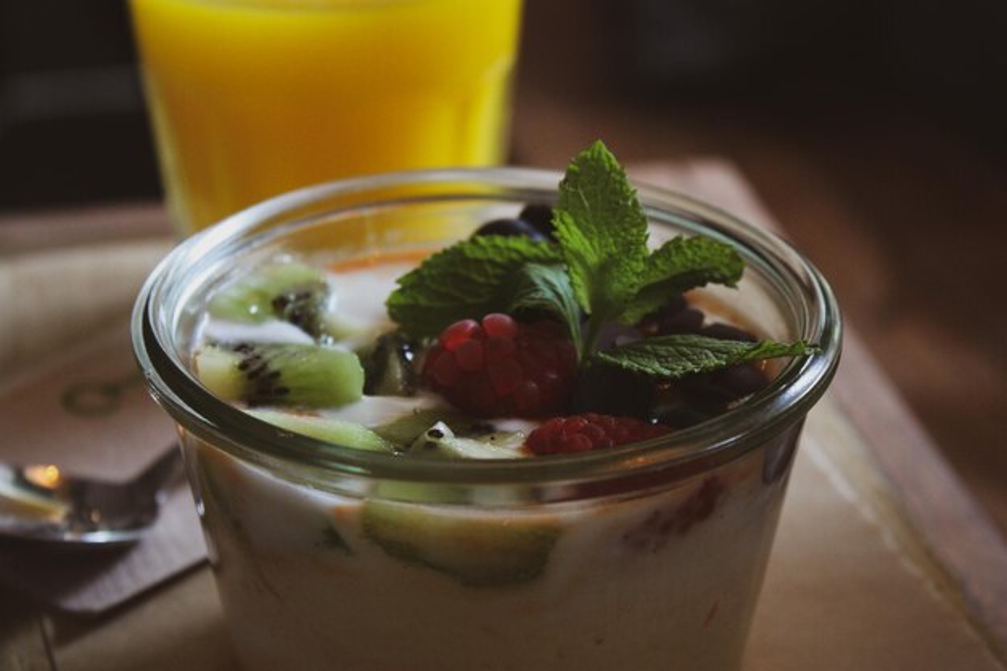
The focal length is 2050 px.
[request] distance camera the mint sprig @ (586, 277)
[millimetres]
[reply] 291 millimetres
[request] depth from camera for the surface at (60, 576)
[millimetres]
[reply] 323 millimetres
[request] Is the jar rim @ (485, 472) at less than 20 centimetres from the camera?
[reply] nope
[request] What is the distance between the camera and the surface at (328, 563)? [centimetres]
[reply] 26.3 centimetres
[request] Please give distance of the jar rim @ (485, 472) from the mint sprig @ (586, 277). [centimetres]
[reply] 5.2 centimetres
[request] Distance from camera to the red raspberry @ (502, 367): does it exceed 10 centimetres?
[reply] yep
